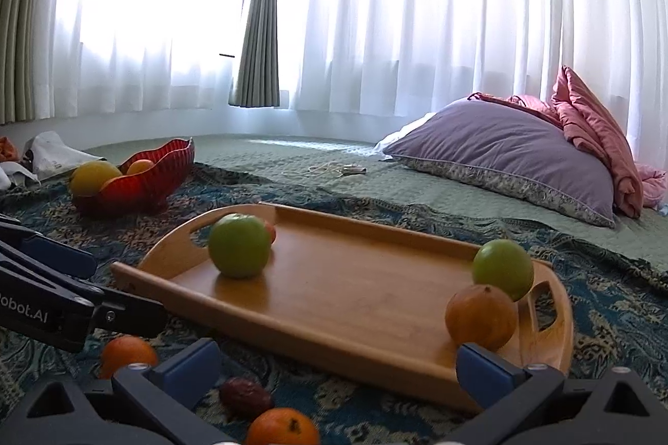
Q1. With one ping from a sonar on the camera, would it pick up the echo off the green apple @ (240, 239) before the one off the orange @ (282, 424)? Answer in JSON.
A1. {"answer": "no"}

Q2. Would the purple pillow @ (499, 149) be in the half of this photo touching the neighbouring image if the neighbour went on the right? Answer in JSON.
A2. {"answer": "yes"}

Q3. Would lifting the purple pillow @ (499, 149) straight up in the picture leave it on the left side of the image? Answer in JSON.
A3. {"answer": "no"}

